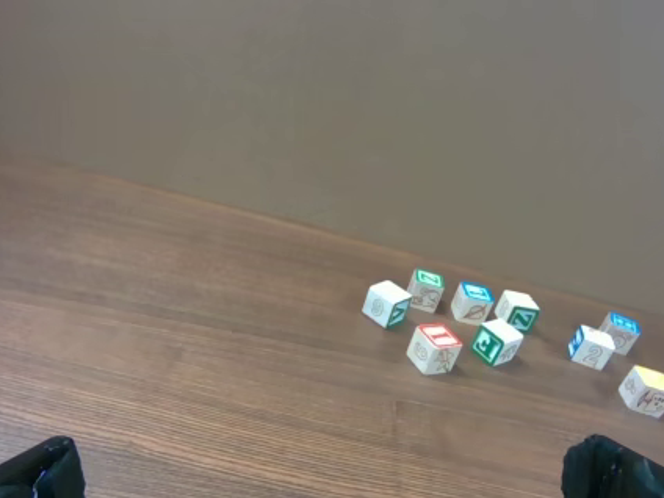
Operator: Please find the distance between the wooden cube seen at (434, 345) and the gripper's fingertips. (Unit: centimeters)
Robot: 32.7 cm
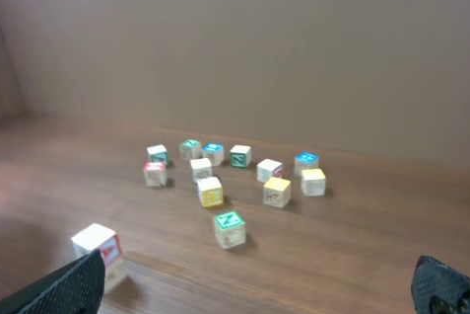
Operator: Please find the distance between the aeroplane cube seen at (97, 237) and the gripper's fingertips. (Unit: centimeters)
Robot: 27.3 cm
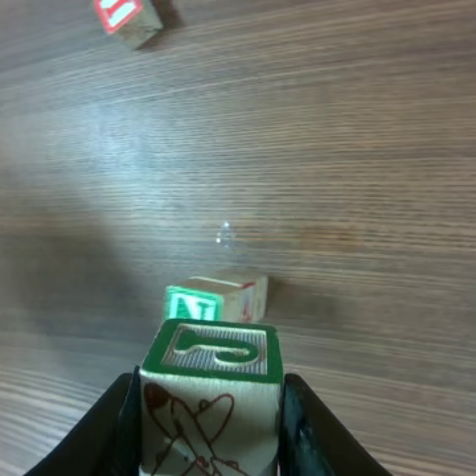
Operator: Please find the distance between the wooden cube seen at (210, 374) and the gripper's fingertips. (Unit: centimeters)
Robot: 1.1 cm
